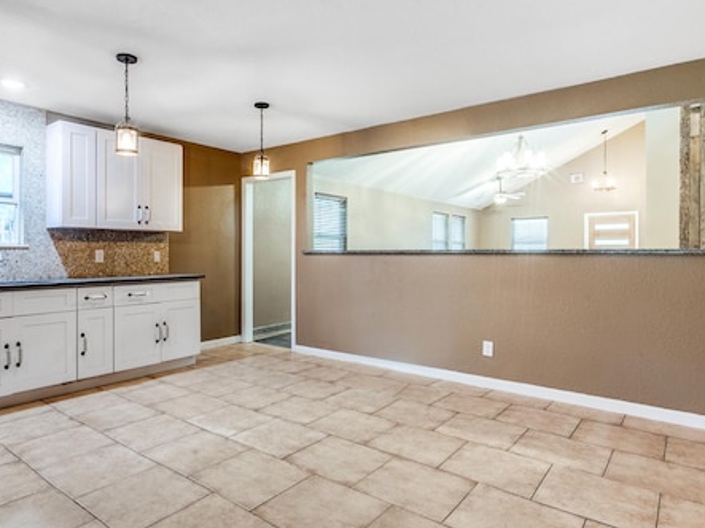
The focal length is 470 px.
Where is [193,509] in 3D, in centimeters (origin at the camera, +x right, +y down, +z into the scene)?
(-72, 110, 208)

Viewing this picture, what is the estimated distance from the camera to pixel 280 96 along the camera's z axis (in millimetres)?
3762

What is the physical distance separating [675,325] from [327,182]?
144 inches

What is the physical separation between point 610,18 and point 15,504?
3.90 metres

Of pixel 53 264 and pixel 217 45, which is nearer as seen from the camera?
pixel 217 45

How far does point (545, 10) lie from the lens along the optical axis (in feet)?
8.39

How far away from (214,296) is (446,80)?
361 cm

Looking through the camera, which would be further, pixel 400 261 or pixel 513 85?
pixel 400 261

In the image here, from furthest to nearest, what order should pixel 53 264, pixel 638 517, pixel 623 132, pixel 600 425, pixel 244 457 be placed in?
pixel 623 132 > pixel 53 264 > pixel 600 425 > pixel 244 457 > pixel 638 517

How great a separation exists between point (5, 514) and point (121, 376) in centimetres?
219

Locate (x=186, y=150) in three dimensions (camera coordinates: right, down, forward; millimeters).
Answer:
(-1941, -1329, 5211)

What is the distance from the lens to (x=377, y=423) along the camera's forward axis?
3.21 m

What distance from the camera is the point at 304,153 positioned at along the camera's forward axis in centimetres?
529

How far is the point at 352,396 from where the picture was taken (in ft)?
12.4

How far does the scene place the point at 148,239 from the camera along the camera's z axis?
15.9 feet

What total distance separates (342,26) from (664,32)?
189cm

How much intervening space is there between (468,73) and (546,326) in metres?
2.04

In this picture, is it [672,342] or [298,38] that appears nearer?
[298,38]

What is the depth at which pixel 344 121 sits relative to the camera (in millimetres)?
4573

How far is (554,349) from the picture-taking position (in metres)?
3.85

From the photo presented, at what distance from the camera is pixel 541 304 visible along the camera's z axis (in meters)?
3.90

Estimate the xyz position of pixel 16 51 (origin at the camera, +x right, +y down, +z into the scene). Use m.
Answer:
(-2.16, -1.36, 2.73)

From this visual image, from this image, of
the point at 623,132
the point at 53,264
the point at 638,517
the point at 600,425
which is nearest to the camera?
the point at 638,517
